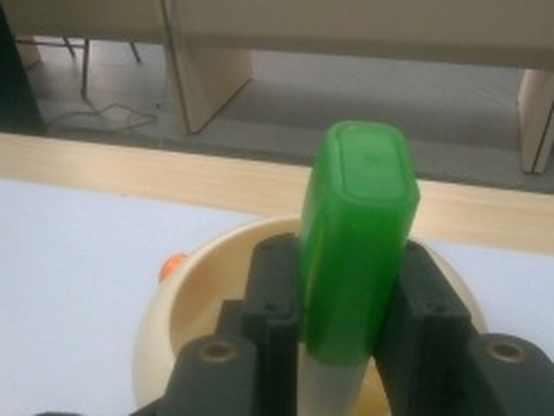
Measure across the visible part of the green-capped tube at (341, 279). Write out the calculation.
Actual size ~ 5.8 cm
Edges: (309, 409), (380, 124)
Apparent size = sqrt((380 - 309)**2 + (409 - 124)**2) = 294 px
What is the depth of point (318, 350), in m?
0.092
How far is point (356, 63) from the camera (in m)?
2.334
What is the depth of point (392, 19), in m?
1.381
